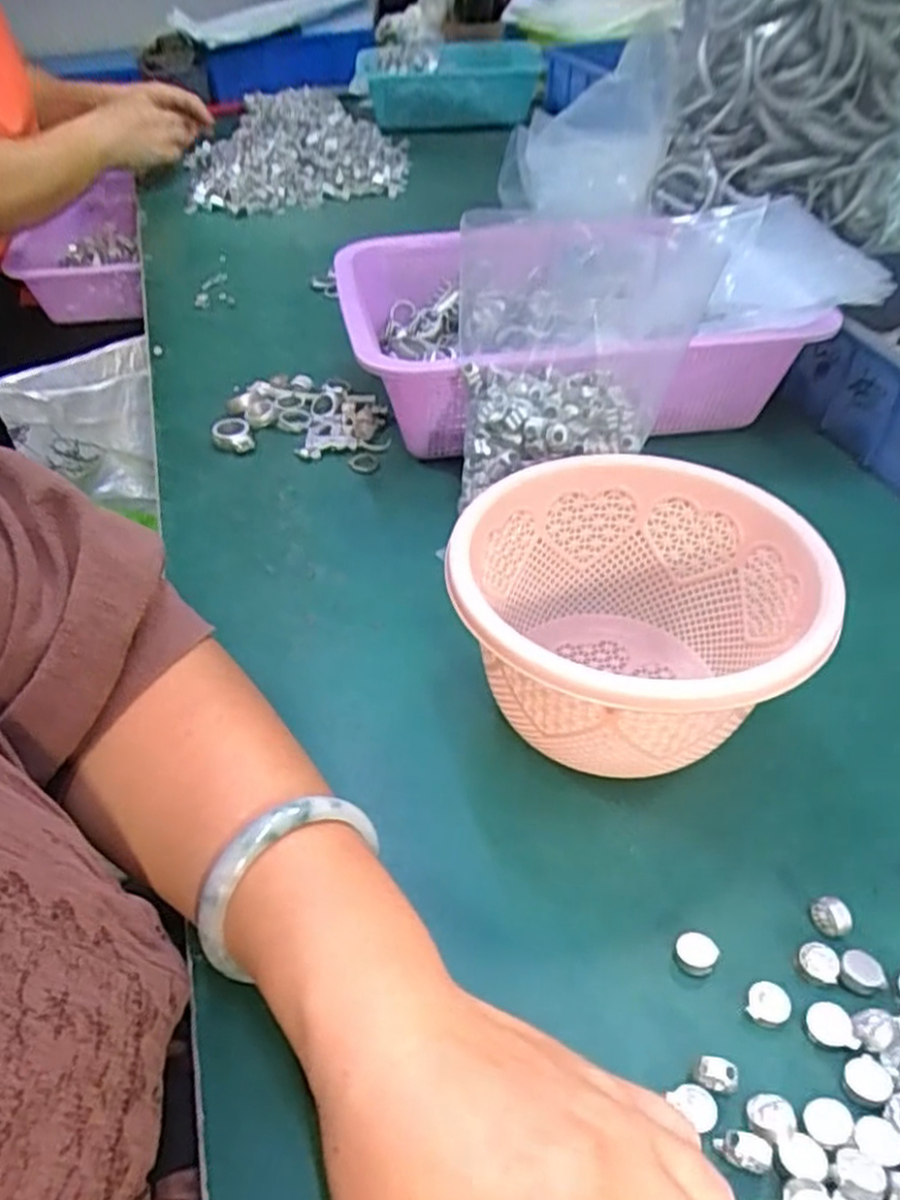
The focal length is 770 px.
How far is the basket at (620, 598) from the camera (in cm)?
33.5
